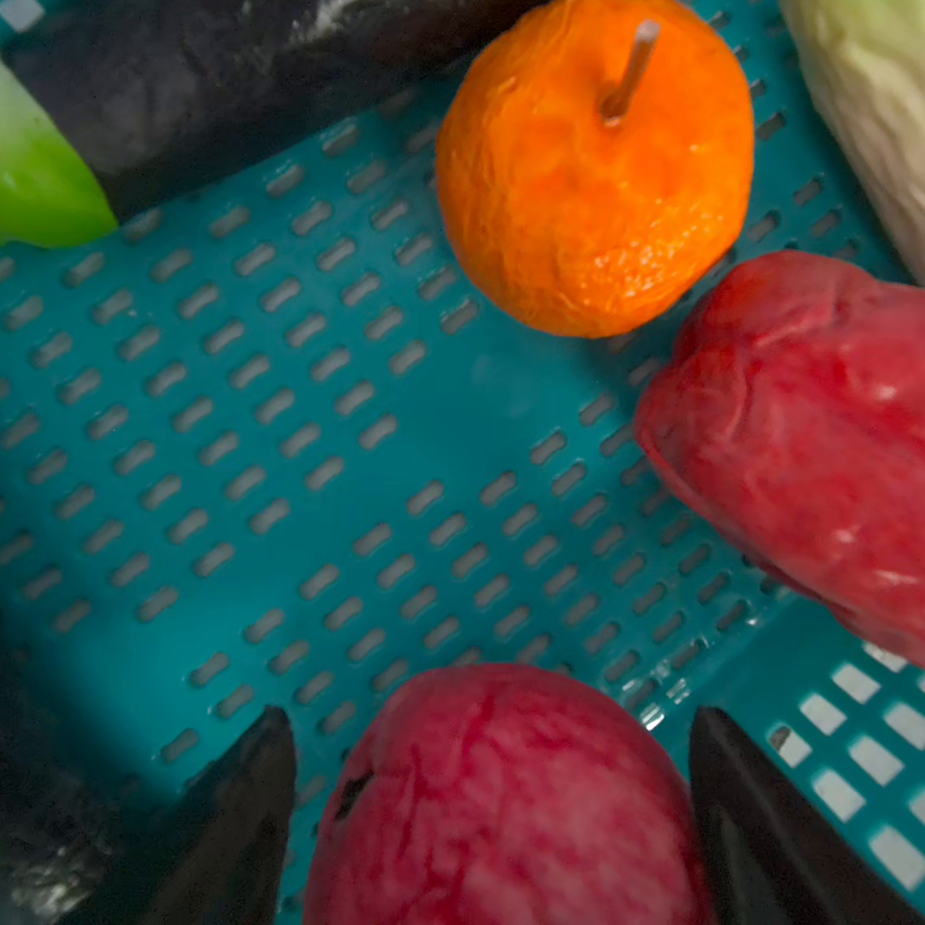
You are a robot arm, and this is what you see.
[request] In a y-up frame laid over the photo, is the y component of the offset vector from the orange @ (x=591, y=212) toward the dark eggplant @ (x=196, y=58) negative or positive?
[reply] positive
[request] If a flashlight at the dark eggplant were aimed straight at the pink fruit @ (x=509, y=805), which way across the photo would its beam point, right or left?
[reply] right
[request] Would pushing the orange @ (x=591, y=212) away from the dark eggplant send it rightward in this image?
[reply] yes
